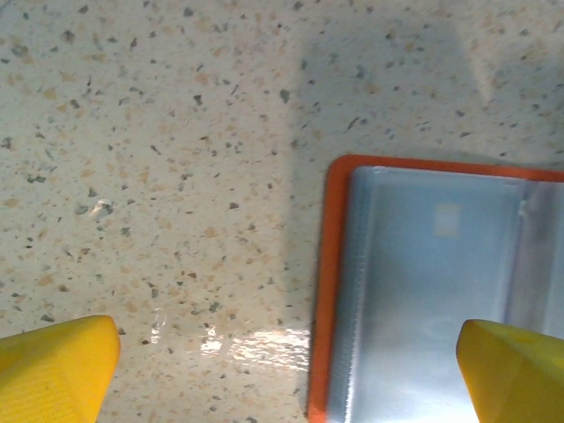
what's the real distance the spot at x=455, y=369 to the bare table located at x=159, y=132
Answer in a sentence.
Measured in 3D, the distance from the spot at x=455, y=369 to the bare table located at x=159, y=132 is 0.13 m.
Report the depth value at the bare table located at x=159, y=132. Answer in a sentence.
The camera sees the bare table located at x=159, y=132 at a depth of 0.11 m.
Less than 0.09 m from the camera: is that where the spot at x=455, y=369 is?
Nope
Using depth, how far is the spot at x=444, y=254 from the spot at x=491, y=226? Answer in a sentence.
The spot at x=444, y=254 and the spot at x=491, y=226 sit about 0.02 m from each other.
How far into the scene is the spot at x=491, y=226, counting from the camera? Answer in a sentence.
The estimated depth of the spot at x=491, y=226 from the camera is 0.12 m.
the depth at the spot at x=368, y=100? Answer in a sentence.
The spot at x=368, y=100 is at a depth of 0.12 m.
